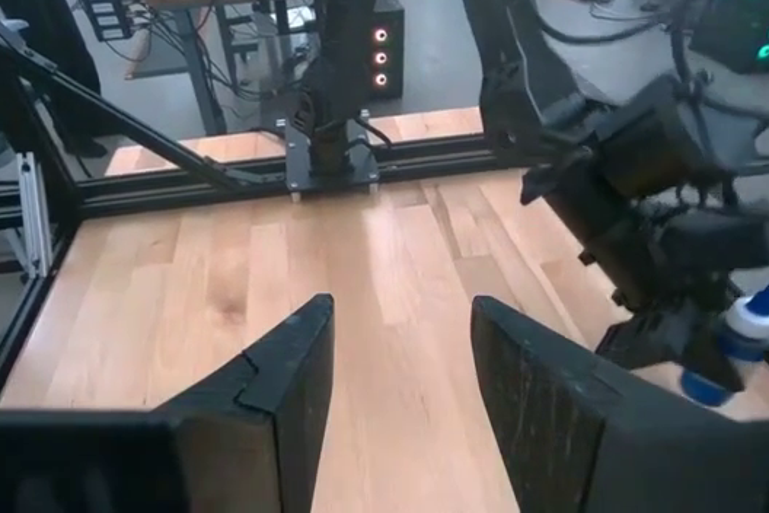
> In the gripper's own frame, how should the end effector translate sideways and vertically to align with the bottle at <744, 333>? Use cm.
Shift 27.6 cm right and 12.2 cm down.
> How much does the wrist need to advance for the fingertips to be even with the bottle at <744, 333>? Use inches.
Around 8.0 in forward.
